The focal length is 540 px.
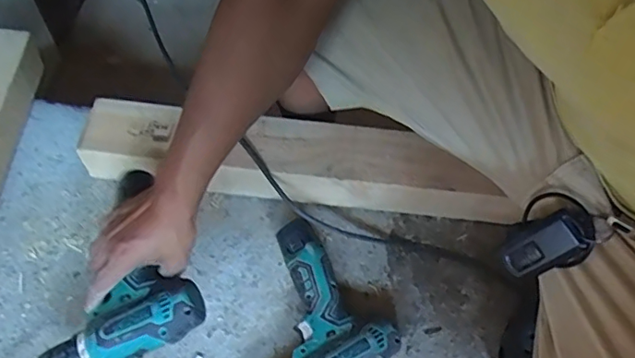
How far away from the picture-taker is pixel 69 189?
748 mm

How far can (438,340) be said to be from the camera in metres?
0.66

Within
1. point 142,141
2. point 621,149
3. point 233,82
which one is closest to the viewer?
point 621,149

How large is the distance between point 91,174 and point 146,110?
0.398 ft

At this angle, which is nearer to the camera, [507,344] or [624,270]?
[624,270]

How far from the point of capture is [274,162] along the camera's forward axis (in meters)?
0.70

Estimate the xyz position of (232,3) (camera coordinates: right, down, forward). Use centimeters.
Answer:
(-7.1, -14.7, 45.2)

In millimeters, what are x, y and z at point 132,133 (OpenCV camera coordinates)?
(-243, -60, 712)

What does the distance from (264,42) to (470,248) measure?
16.87 inches

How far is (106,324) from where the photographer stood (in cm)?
53.7

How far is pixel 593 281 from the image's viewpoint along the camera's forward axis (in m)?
0.39

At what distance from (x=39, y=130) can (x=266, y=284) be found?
407 millimetres

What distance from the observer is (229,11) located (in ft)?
1.49

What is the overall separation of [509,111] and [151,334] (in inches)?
15.50

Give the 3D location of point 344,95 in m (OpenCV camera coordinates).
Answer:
(0.029, -0.088, 0.570)

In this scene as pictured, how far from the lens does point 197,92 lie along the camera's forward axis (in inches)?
19.51

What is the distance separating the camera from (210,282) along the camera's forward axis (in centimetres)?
68.4

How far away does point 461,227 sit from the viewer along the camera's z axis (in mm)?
743

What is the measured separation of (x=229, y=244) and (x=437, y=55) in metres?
0.37

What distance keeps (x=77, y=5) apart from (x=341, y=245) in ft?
3.26

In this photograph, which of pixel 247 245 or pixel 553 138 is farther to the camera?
pixel 247 245

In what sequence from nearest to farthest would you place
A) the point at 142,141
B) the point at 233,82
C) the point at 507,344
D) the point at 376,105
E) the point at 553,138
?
the point at 553,138 < the point at 233,82 < the point at 376,105 < the point at 507,344 < the point at 142,141

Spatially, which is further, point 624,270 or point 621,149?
point 624,270
